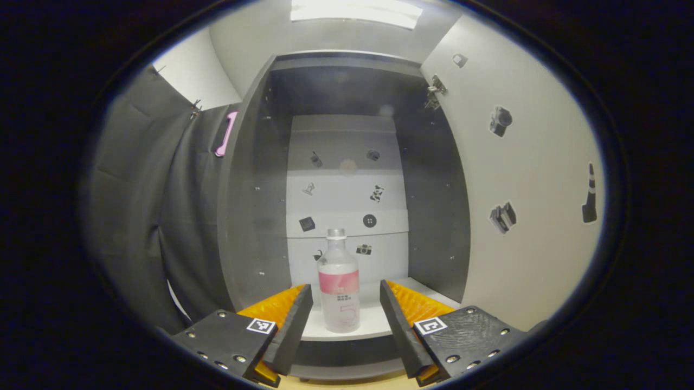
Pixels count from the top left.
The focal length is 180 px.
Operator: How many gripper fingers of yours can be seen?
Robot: Two fingers
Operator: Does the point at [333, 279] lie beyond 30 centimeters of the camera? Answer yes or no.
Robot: no
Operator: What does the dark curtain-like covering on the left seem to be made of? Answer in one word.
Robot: Fabric
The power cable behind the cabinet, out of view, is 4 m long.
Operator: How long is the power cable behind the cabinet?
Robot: 4 m
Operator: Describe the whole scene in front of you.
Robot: You are facing an open, dark-sided cabinet with a bottle with a pink and white label standing on its light-coloured bottom, between your two gripper fingers. Small pictures of dark objects are scattered over the back of the cabinet and the pale panel on the right. Dark fabric hangs on the left, and a bright light is overhead.
